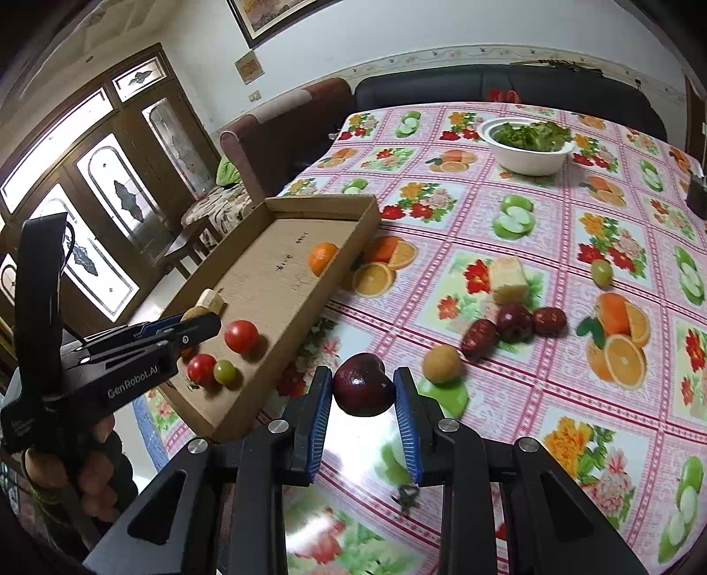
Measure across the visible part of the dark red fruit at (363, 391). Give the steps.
True span: about 2.9 cm
Endpoints: (347, 359), (376, 416)
Span in the image = sqrt((376 - 347)^2 + (416 - 359)^2) = 64 px
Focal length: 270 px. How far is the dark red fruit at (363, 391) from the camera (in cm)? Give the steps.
Depth = focal length * true span / span in the image = 270 * 2.9 / 64 = 12.2 cm
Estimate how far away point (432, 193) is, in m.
0.329
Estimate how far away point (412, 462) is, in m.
0.068
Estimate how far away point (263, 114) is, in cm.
111.1
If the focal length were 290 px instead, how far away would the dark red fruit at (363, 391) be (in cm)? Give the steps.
Depth = focal length * true span / span in the image = 290 * 2.9 / 64 = 13.1 cm
